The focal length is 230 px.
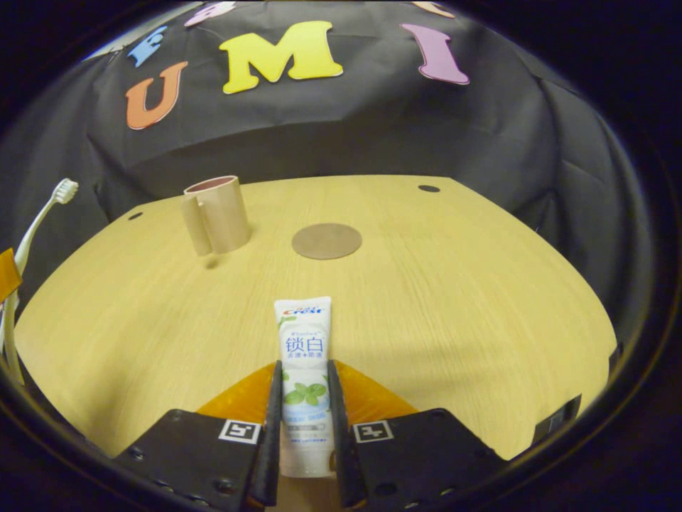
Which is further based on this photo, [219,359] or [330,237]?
[330,237]

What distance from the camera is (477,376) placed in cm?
13.4

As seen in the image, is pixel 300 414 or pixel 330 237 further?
pixel 330 237

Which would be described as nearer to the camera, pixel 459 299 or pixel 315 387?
pixel 315 387

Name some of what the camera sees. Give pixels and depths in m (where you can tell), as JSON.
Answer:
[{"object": "white toothpaste tube", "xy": [303, 355], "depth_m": 0.127}, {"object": "cup", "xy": [215, 212], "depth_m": 0.261}, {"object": "coaster", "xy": [326, 240], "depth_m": 0.318}, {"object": "wooden desk", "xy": [457, 298], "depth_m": 0.210}, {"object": "toothbrush", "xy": [35, 227]}]

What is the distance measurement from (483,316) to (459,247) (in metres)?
0.14

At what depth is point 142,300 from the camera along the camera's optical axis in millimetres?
205

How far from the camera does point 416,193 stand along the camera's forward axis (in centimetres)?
49.1

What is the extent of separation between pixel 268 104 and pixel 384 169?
393 millimetres

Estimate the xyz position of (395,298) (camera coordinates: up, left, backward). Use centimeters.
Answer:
(-4.6, -5.4, -21.6)

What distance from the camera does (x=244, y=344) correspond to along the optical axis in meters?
0.17

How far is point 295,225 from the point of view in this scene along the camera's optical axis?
1.189 ft

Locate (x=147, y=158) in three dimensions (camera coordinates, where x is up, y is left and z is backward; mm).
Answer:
(407, 658, -503)

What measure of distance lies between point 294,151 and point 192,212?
45.3cm

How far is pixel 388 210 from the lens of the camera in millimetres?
405

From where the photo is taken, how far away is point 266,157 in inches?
22.37

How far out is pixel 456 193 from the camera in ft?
1.66

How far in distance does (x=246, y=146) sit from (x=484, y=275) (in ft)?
2.15
